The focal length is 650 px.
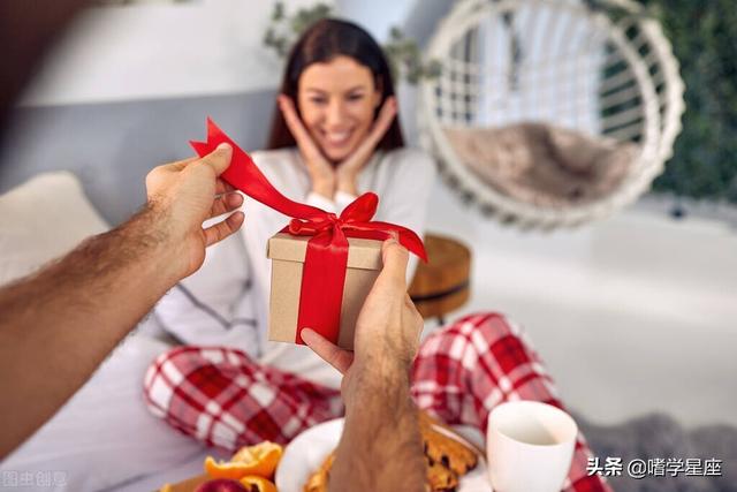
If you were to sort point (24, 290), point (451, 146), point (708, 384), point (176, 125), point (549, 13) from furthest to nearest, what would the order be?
point (549, 13), point (451, 146), point (708, 384), point (176, 125), point (24, 290)

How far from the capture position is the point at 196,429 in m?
1.09

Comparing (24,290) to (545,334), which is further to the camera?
(545,334)

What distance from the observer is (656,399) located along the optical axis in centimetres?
183

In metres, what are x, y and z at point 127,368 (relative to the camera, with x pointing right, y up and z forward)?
(-0.44, -0.22, 1.19)

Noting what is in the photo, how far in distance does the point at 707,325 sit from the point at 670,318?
0.12 metres

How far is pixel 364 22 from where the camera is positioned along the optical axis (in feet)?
7.61

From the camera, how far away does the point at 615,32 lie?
2717mm

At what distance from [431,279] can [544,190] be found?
5.00 ft

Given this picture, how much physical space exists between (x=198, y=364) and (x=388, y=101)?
0.67 metres

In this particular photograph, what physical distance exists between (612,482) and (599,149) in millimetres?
1855

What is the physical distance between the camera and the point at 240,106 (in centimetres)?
174

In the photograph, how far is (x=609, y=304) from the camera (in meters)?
2.46

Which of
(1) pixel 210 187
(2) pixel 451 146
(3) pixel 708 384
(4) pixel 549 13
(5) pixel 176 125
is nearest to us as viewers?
(1) pixel 210 187

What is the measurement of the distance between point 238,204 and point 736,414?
160cm

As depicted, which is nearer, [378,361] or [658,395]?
[378,361]

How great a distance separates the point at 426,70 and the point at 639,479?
1.31 m

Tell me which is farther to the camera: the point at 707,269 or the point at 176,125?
the point at 707,269

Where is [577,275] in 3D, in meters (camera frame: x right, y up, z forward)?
(0.87, -0.13, 2.73)

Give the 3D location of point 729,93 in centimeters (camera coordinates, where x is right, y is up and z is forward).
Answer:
(183, 77, 330)

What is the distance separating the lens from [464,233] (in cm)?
318

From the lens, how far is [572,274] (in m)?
2.74

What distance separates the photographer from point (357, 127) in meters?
1.36
